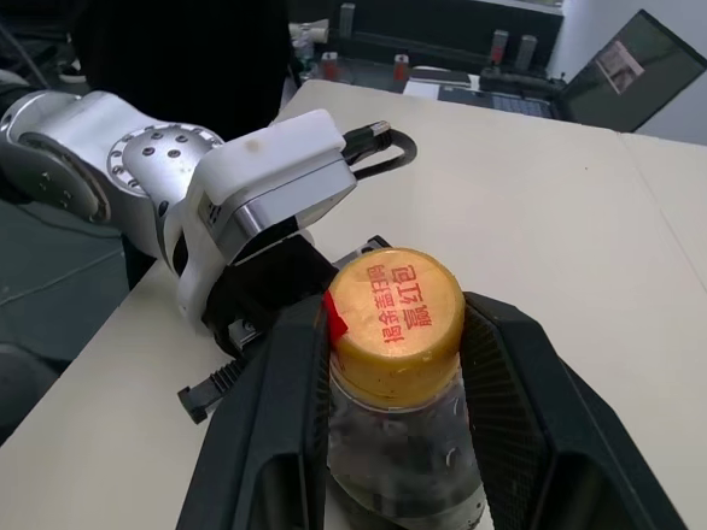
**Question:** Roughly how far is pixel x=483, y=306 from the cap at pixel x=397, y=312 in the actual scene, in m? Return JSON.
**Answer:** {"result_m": 0.016}

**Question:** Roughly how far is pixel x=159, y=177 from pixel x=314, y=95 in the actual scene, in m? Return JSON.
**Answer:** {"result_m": 0.559}

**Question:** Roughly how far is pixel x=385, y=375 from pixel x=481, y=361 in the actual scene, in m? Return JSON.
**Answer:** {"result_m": 0.018}

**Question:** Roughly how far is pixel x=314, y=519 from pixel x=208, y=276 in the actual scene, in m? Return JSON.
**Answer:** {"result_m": 0.130}

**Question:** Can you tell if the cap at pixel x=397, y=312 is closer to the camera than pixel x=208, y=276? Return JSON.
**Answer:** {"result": true}

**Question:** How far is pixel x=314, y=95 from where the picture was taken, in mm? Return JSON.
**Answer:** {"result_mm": 728}

